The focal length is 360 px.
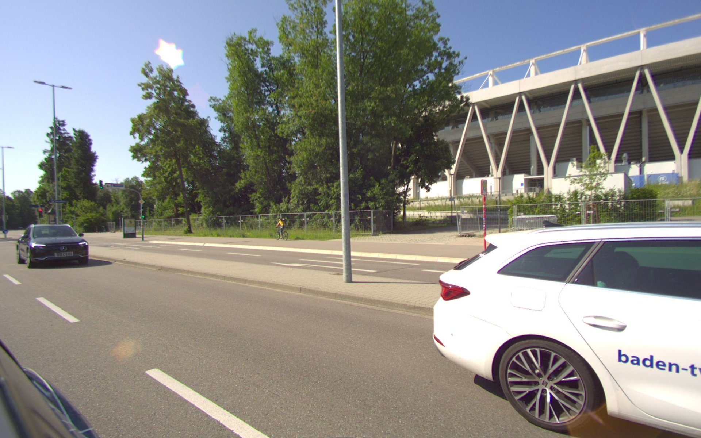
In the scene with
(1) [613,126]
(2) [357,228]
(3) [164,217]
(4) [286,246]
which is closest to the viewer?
(4) [286,246]

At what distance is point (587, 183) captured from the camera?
23.0 metres

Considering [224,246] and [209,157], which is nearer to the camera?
[224,246]

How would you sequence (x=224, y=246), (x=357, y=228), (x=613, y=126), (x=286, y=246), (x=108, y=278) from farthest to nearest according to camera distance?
(x=613, y=126) > (x=357, y=228) > (x=224, y=246) > (x=286, y=246) > (x=108, y=278)

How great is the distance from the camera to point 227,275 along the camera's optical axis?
32.6 feet

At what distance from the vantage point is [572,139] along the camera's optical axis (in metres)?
67.3

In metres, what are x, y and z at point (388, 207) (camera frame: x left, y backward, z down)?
(-3.82, -32.01, -0.89)

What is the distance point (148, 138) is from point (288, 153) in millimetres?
17595

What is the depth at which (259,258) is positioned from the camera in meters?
17.1

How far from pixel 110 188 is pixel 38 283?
3101 cm

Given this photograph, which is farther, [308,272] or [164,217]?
[164,217]

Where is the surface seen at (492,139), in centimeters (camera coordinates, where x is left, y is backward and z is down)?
(-2932, -7253, -1516)

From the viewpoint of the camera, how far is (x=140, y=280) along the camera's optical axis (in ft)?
32.9

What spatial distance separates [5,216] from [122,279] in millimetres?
60856

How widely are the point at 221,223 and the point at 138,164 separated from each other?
12344mm

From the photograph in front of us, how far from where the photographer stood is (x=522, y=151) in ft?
244

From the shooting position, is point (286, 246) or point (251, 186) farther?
point (251, 186)

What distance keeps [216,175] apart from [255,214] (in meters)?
11.2

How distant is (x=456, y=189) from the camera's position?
70.4m

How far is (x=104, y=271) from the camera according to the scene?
12431 millimetres

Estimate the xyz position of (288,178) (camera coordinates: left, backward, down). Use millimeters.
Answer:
(6167, -39702, -4166)

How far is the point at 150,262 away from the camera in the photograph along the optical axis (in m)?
13.7

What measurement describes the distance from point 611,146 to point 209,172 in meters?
68.9
